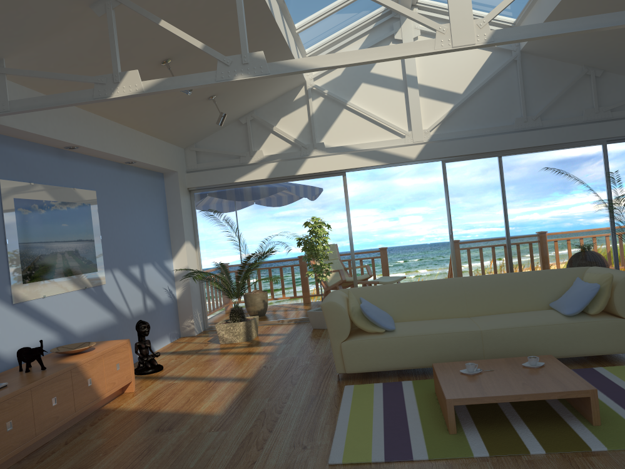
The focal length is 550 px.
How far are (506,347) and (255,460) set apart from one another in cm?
217

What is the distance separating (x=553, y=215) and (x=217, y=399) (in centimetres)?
505

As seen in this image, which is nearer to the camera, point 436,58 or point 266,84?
point 266,84

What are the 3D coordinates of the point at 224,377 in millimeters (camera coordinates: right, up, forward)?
(-785, -1278, 4966)

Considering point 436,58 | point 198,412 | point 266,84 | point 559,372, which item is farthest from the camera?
point 436,58

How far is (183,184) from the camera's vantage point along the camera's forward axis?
24.8 ft

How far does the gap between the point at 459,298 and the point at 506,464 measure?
2324 millimetres

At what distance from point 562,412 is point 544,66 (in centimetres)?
532

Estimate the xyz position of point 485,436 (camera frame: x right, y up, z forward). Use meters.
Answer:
(0.93, -1.09, 3.00)

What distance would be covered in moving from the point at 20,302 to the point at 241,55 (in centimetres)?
253

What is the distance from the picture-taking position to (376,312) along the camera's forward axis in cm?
454

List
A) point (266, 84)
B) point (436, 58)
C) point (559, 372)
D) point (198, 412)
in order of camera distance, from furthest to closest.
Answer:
point (436, 58), point (266, 84), point (198, 412), point (559, 372)

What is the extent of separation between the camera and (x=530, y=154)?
720 centimetres

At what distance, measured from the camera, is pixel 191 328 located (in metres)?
7.39

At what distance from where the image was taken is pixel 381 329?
441 centimetres

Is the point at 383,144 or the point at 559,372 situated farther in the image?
the point at 383,144

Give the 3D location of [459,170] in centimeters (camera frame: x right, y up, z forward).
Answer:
(193, 84, 730)

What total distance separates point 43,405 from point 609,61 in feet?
22.9

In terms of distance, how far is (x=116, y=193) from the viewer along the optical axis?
6.00 metres

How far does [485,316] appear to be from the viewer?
470 centimetres

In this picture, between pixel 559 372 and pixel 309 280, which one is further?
pixel 309 280

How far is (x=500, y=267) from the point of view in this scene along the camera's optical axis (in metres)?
7.26

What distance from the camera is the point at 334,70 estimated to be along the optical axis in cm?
751
